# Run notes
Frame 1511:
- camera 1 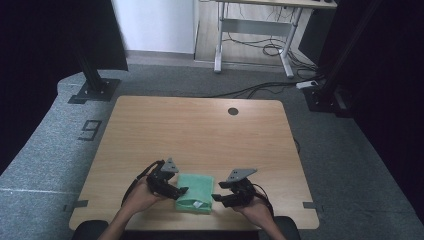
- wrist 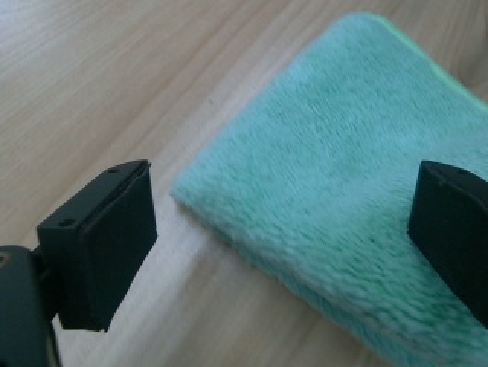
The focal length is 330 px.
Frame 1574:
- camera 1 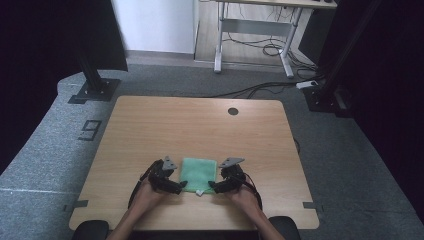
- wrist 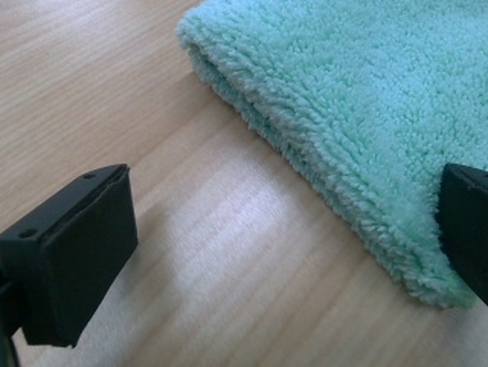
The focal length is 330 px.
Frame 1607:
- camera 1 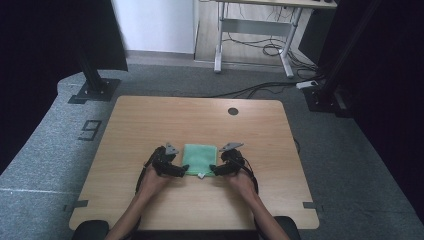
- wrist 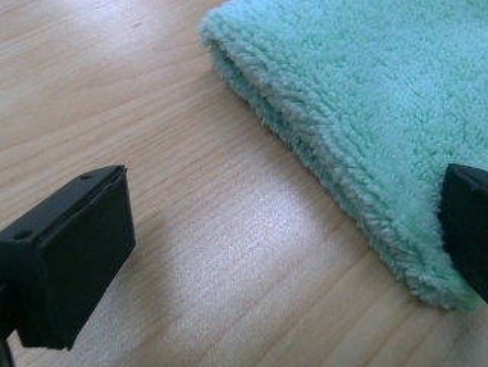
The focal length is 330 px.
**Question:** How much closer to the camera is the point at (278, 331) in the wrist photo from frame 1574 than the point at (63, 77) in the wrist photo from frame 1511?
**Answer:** 8.5 centimeters

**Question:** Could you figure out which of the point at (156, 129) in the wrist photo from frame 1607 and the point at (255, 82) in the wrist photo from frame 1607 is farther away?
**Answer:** the point at (156, 129) in the wrist photo from frame 1607

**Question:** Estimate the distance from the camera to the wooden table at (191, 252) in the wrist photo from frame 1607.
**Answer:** 10.2 centimeters

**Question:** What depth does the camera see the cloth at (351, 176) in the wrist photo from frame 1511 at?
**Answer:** 12.5 centimeters

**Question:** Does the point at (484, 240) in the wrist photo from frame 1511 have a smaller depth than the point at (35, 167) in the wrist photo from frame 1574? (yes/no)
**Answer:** yes

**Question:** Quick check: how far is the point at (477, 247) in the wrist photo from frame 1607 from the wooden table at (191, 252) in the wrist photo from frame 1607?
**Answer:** 7.6 centimeters

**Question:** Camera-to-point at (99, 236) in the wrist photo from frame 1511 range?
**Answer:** 7.2 centimeters

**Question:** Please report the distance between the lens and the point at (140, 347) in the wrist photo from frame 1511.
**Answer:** 13.0 centimeters

